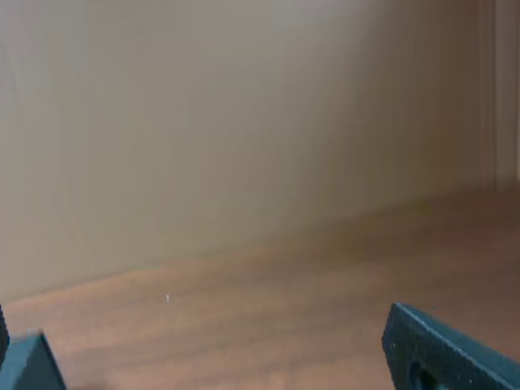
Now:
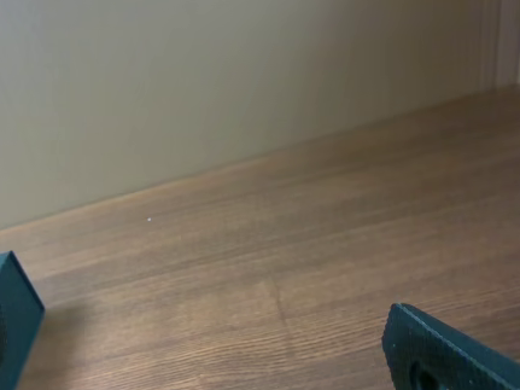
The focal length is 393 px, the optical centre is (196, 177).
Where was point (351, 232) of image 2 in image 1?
[363, 325]
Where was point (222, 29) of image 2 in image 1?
[241, 123]
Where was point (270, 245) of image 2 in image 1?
[285, 334]
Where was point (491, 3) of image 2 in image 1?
[486, 105]
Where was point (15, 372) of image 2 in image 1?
out of view
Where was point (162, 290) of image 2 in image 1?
[181, 376]
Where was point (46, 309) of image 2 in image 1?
[68, 389]
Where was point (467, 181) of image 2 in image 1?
[472, 278]
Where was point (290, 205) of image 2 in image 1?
[303, 293]
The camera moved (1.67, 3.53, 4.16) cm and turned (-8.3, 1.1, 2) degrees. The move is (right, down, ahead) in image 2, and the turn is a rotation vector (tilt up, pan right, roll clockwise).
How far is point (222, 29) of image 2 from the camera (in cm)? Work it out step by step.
Match in image 1: (241, 123)
Lens distortion: small
Without the rotation = (241, 123) rotated by (8.3, -1.1, -2) degrees = (232, 62)
Disparity in y = 62 - 29 = 33 px
Pixels from centre = 62 - 177 = -115 px
Depth = (focal length * move down - pixels from centre * move ahead) / disparity = (393 * 3.53 - (-115) * 4.16) / 33 = (1387.29 - (-478.4)) / 33 = 1865.69 / 33 = 56.5 cm
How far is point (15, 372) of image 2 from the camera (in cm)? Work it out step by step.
Match in image 1: out of view, so can't triangulate
Estimated depth: about 34.8 cm
